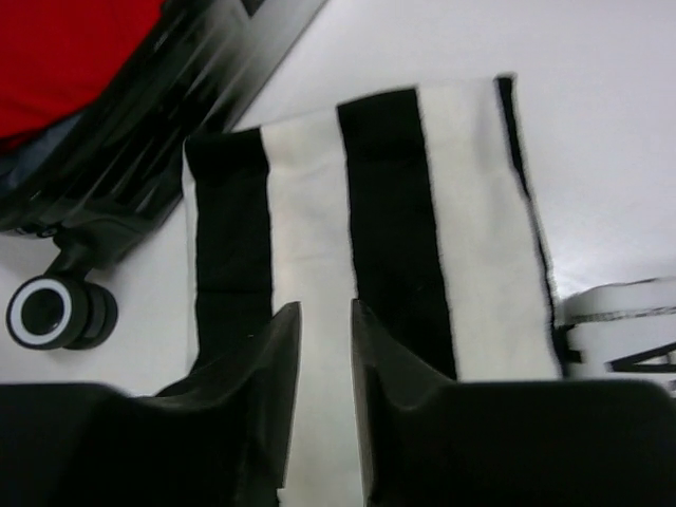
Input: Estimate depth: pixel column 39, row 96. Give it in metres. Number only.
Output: 0.346
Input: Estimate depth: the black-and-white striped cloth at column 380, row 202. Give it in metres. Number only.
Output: 0.281
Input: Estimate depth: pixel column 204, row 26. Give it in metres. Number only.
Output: 0.274
